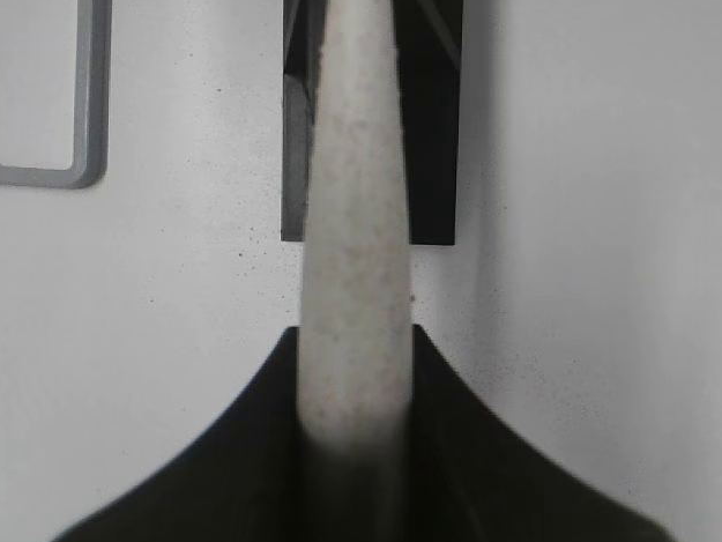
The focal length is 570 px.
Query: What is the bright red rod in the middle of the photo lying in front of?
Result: The rod is pale off-white, not red; it's in front of a black object.
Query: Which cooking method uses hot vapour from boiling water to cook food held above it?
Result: Steaming
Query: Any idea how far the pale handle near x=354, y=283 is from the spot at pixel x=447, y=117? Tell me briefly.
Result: Best guess: 0.18 meters.
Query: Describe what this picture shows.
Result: A blurry, pale rod-like object runs down the middle of the view between dark shapes at the bottom, with a black object behind it and part of a grey frame at the left, over a whitish speckled surface.
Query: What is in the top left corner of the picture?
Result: Part of a grey frame with a rounded corner
